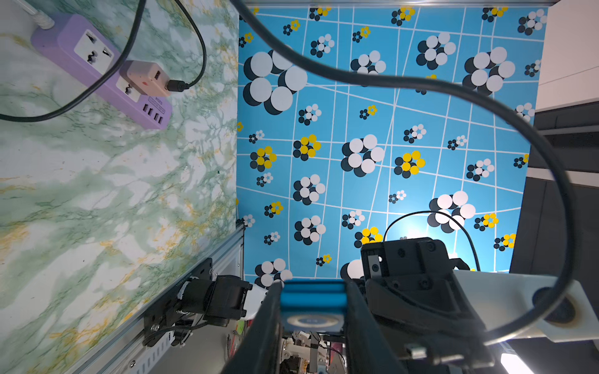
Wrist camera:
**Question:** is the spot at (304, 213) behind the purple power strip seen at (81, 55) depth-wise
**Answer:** yep

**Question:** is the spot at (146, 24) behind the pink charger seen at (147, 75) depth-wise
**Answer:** yep

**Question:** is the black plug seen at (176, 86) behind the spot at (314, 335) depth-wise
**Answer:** yep

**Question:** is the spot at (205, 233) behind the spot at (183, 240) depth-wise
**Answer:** yep

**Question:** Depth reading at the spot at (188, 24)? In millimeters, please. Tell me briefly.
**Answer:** Looks like 440 mm.

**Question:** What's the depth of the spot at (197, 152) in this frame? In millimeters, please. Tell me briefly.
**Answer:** The depth is 499 mm.

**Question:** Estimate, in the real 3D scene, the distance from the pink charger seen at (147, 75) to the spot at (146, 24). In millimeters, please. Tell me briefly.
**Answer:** About 143 mm, straight-line.

